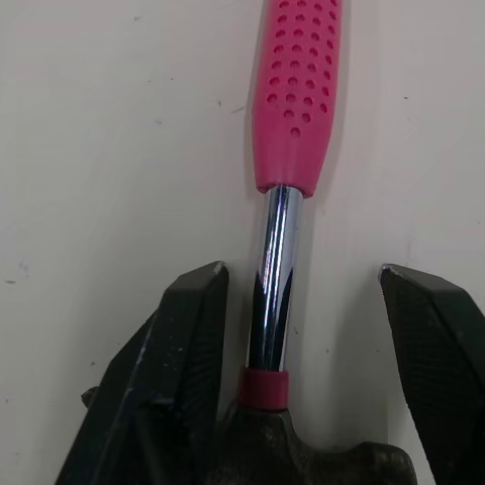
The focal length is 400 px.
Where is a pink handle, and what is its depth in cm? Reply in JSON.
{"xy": [293, 110], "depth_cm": 10.3}
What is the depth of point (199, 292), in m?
0.08
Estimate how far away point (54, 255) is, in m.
0.10
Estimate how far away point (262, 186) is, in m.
0.10
